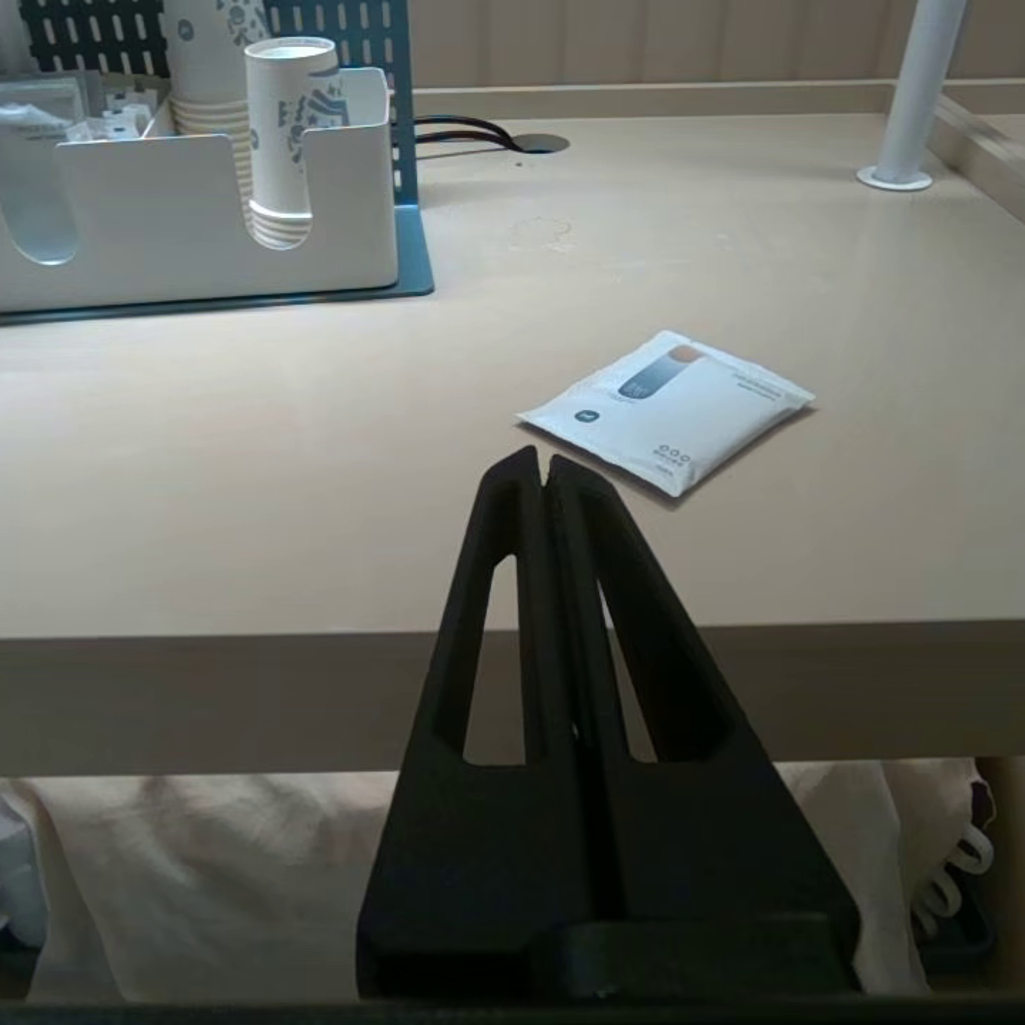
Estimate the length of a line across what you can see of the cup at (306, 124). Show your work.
Physical span ~ 5.6 cm
Edge pixels: (252, 128), (348, 122)
Apparent span = sqrt((348 - 252)**2 + (128 - 122)**2) = 96 px
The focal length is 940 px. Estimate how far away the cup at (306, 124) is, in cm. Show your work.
Depth = focal length * physical span / apparent span = 940 * 5.6 / 96 = 54.8 cm
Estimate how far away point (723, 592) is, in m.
0.379
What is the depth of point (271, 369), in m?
0.527
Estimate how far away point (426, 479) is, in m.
0.443
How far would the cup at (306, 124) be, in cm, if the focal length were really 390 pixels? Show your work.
Depth = focal length * physical span / apparent span = 390 * 5.6 / 96 = 22.8 cm
